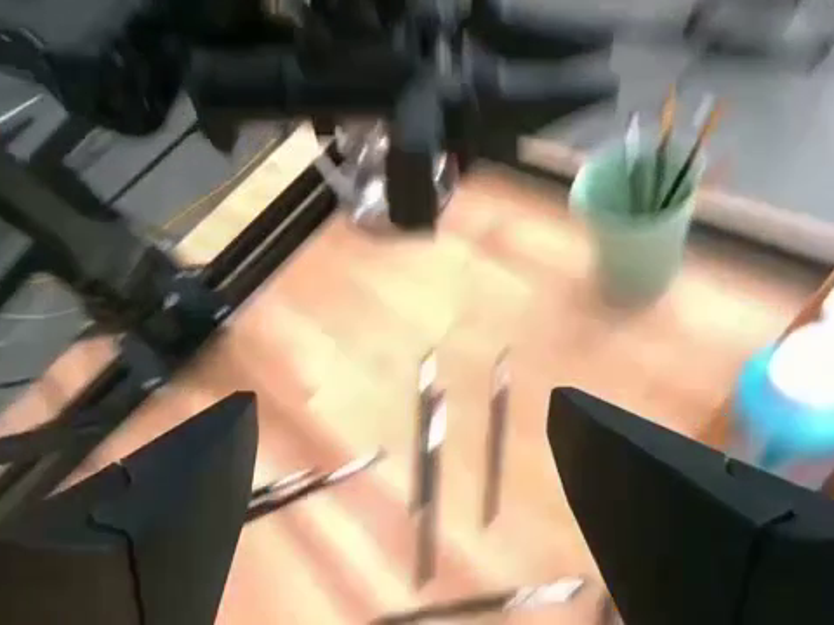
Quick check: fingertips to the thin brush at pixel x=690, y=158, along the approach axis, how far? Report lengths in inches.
About 12.0 in, forward only.
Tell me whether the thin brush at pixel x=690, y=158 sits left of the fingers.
no
